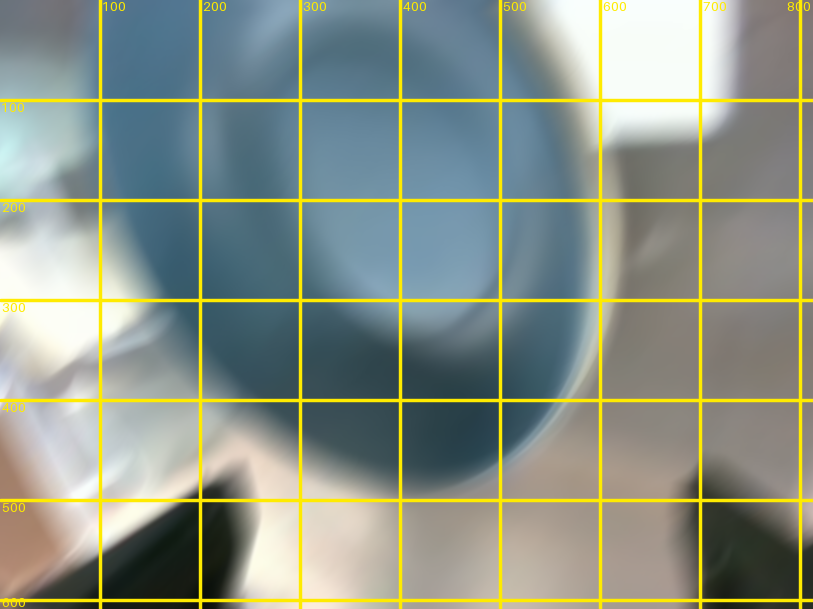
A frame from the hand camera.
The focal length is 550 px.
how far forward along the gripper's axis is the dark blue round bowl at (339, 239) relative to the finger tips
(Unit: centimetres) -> Around 16.4 cm
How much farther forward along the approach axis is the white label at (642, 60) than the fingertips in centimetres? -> Around 11.9 cm
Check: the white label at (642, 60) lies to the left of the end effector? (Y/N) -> N
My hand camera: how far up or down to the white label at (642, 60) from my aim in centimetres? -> 6.9 cm up
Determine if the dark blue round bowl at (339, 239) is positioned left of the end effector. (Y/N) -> Y
